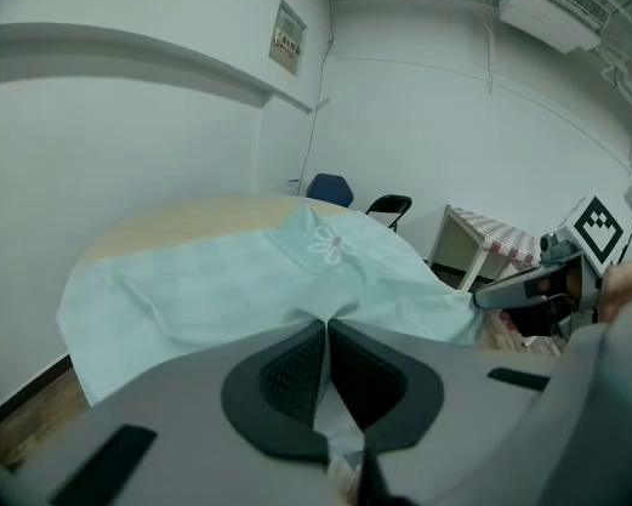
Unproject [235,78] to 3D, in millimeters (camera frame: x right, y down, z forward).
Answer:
(-544, -1140, 842)

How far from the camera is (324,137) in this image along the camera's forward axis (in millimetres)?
1746

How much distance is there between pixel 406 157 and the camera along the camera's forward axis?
5.048 ft

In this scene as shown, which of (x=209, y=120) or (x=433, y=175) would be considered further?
(x=433, y=175)

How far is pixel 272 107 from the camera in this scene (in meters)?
1.18

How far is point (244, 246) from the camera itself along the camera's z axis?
437mm

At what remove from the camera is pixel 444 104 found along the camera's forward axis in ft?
3.83

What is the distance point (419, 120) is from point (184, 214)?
198.7 cm

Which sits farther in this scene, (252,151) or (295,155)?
(295,155)

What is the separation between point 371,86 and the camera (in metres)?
1.33

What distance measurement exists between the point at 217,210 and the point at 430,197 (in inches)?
73.57

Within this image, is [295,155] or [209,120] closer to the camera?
[209,120]

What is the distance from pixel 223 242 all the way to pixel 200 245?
0.190 ft

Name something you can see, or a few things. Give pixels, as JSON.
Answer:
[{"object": "tablecloth", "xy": [282, 278]}]

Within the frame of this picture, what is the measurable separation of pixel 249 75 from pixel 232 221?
1039mm

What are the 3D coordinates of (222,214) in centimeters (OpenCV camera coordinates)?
(-33.5, -13.4, 60.5)

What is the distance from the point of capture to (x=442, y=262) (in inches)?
72.32

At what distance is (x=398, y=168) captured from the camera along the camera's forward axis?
5.312ft
